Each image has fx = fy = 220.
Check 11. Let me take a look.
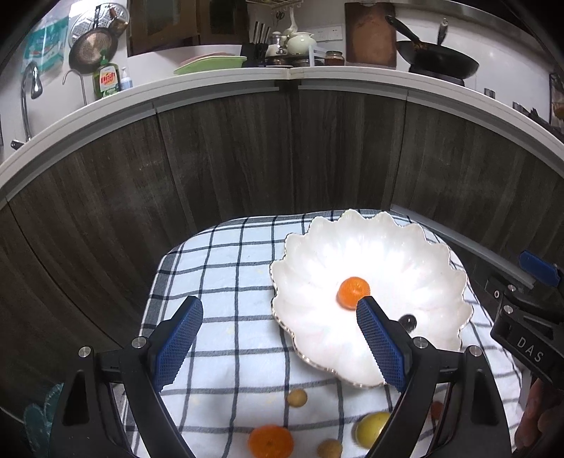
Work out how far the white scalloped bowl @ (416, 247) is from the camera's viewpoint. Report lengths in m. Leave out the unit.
0.314
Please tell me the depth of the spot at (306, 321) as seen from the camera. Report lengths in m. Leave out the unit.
0.270
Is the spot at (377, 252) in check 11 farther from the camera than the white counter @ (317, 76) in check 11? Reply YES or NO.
NO.
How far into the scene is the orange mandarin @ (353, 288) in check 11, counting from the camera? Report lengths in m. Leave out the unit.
0.272
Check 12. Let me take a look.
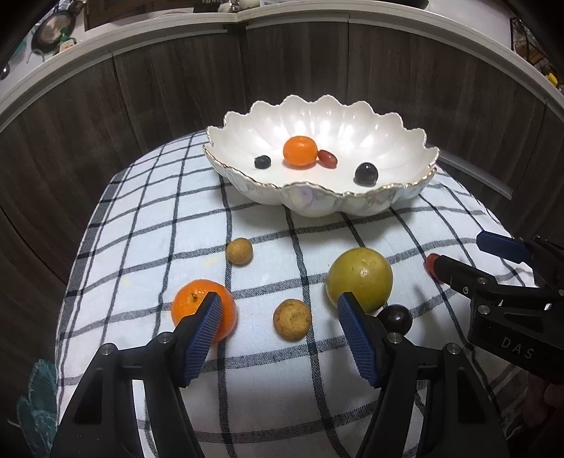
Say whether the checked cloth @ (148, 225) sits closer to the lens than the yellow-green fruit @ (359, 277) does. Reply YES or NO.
NO.
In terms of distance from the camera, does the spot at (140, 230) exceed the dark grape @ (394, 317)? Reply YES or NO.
YES.
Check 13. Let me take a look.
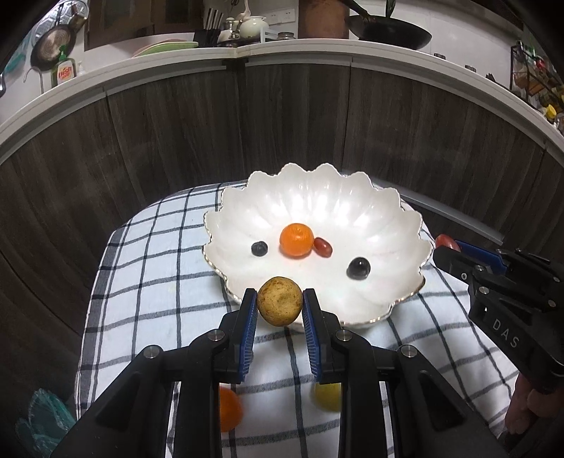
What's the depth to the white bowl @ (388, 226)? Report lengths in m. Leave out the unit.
0.298
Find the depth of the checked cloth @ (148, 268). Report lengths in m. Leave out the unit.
0.280
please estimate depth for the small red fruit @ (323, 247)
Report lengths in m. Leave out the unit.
0.284
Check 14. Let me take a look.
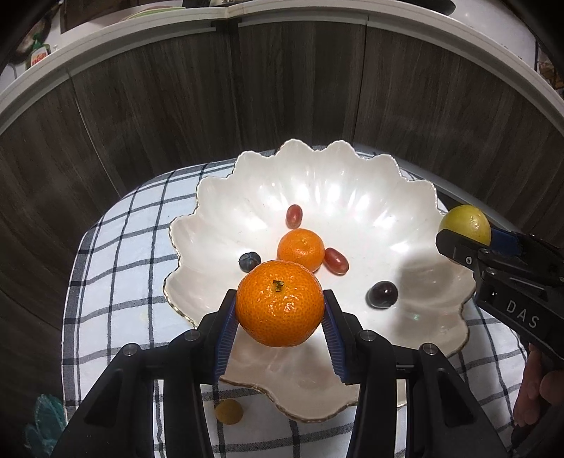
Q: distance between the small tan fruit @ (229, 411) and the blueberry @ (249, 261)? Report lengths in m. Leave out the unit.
0.142
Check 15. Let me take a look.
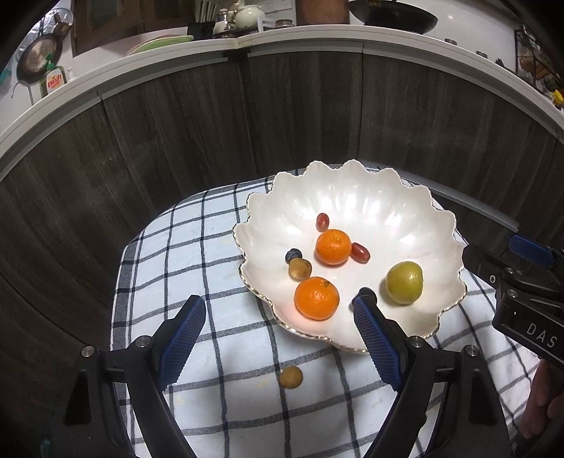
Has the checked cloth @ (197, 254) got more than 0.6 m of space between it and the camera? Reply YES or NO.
NO.
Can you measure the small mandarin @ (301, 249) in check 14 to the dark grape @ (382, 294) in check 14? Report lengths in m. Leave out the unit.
0.085
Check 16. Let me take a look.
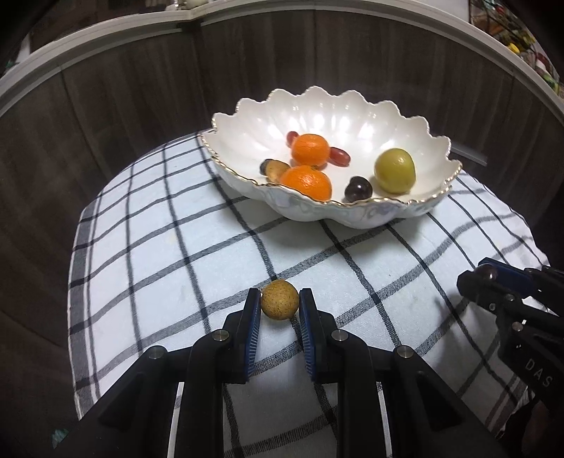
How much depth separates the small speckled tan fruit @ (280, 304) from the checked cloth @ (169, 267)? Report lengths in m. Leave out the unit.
0.063
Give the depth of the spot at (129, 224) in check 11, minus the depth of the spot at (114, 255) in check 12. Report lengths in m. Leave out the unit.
0.227
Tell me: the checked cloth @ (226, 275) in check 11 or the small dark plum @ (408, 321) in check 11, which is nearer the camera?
small dark plum
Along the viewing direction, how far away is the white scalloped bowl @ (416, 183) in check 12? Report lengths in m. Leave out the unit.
0.155
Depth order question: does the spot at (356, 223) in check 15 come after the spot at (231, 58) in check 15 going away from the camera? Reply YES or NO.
NO.
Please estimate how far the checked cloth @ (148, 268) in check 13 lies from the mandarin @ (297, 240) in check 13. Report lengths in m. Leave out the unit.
0.223
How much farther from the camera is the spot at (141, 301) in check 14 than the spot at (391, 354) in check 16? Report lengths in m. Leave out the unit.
0.134
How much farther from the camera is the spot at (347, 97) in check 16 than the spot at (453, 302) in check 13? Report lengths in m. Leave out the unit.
0.066
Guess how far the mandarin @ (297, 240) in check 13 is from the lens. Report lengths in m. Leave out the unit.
0.273
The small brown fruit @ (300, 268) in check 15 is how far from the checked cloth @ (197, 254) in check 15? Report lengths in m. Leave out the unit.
0.159
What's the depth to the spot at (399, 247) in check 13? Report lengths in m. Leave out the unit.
0.266
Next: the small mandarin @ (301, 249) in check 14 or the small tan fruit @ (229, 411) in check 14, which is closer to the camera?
small tan fruit
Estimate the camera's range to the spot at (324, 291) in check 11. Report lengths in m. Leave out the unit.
0.314
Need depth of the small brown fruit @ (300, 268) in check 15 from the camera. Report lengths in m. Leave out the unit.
0.245
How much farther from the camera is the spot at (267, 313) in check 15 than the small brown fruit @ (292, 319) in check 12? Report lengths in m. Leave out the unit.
0.111
